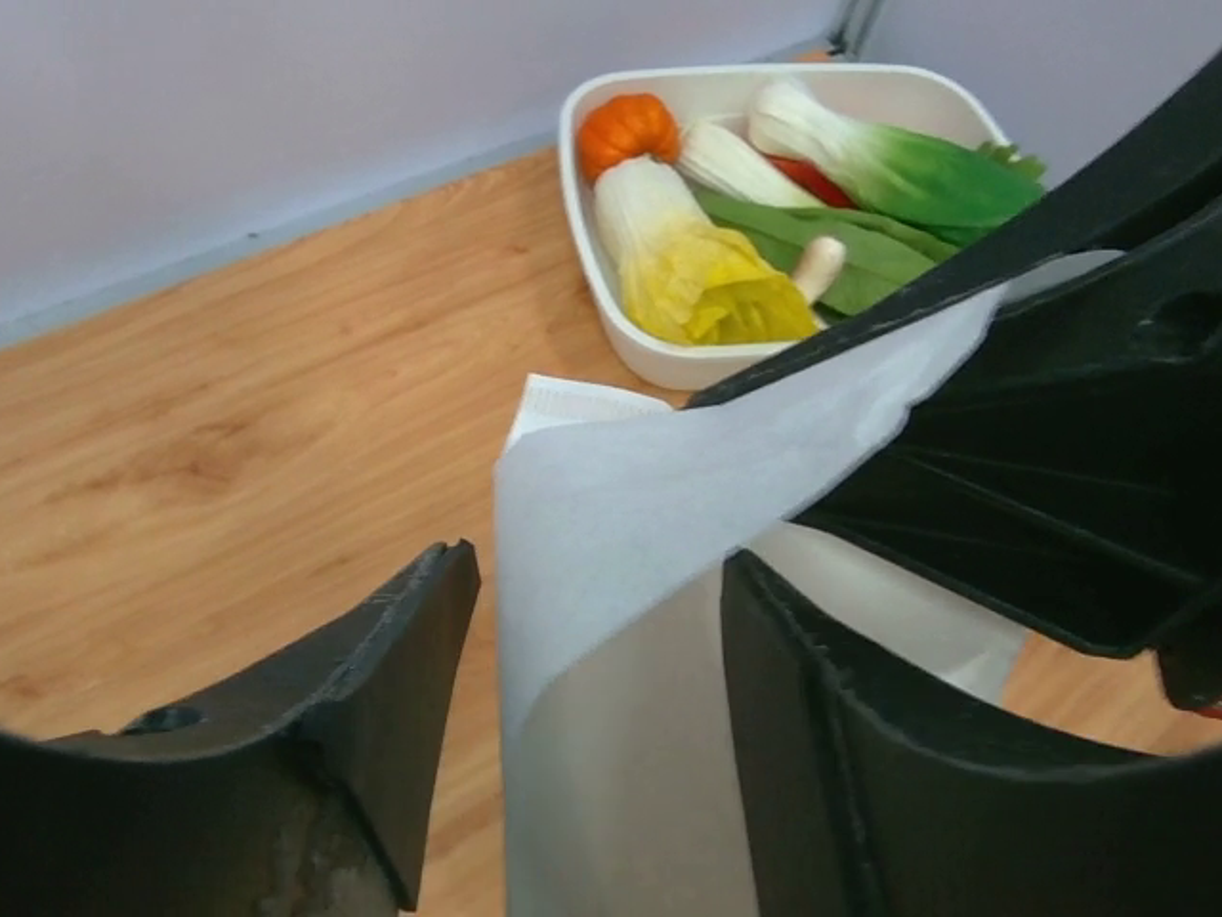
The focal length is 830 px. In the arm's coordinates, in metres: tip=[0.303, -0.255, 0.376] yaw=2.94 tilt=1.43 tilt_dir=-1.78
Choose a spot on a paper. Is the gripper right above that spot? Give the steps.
Paper: at (634, 495)
Spot straight below the gripper: (539, 826)
Error right in the picture ~ 0.005 m
Error up in the picture ~ -0.002 m
Picture right, in the arm's axes = (cos(yaw), sin(yaw)) = (cos(2.94), sin(2.94)) = (-0.980, 0.200)
Picture up, in the arm's axes = (-sin(yaw), cos(yaw)) = (-0.200, -0.980)
Move = error right * picture right + error up * picture up = 0.005 * (-0.980, 0.200) + (-0.002) * (-0.200, -0.980) = (-0.004, 0.003) m
New position = tip + move = (0.303, -0.255) + (-0.004, 0.003) = (0.299, -0.252) m
Distance to move = sqrt((-0.004)**2 + 0.003**2) = 0.005 m
Lined up (within 0.02 m)? 0.005 < 0.02, so yes
